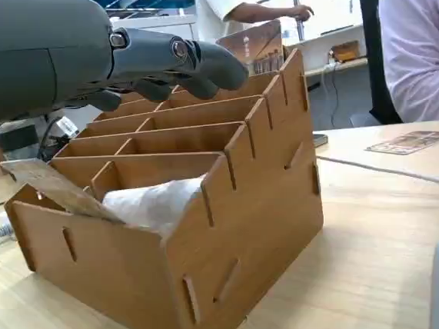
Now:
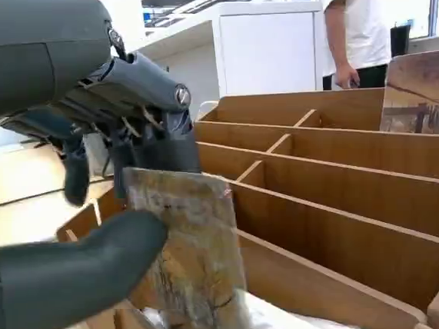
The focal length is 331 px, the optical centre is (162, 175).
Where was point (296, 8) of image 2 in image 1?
[180, 16]
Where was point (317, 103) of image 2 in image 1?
hidden
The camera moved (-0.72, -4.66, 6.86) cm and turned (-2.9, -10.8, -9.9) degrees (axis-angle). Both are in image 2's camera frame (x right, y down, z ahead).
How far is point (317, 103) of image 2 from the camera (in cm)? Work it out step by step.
In image 1: hidden, so can't triangulate
Estimated depth ~ 20.6 cm
